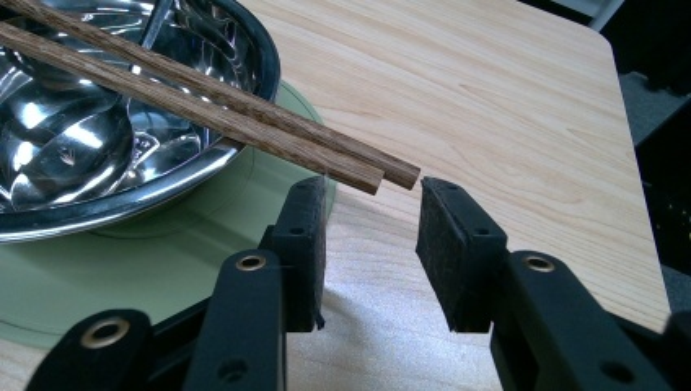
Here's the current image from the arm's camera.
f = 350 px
Estimate how far the chopsticks @ column 202, row 105 lies from the surface at column 51, row 245 in the physical scene. Reply in plain English.
Answer:
Just about 8.1 cm.
Nearer to camera: the surface at column 51, row 245, or the chopsticks @ column 202, row 105? Reply in plain English.
Answer:
The closer one is the chopsticks @ column 202, row 105.
What's the camera's distance to the surface at column 201, row 36? Reply in plain English.
Answer:
I'd estimate 15.5 cm.
Can you see whether the surface at column 558, row 101 or the surface at column 269, row 114 is farther from the camera? Reply in plain English.
Answer:
Probably the surface at column 558, row 101.
